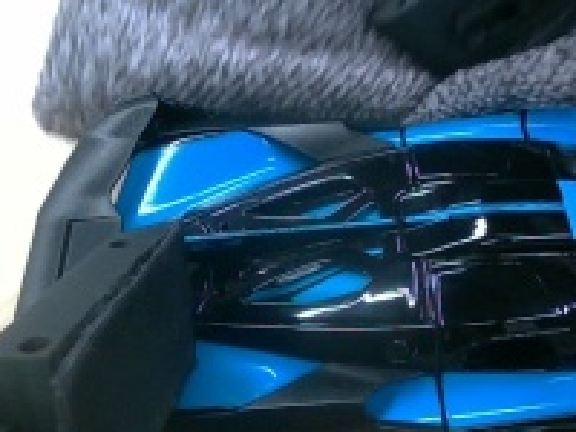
### What's the distance to the toy car at pixel (450,306) from the camera position?
A. 15.9 cm
B. 25.2 cm
C. 10.1 cm
D. 6.4 cm
C

### Give an estimate of the distance between the toy car at pixel (450,306) and pixel (44,93).
A. 9.5 cm
B. 89.0 cm
C. 42.2 cm
D. 20.0 cm
A

### Which is further off, pixel (145,21) or pixel (516,401)?
A. pixel (145,21)
B. pixel (516,401)
A

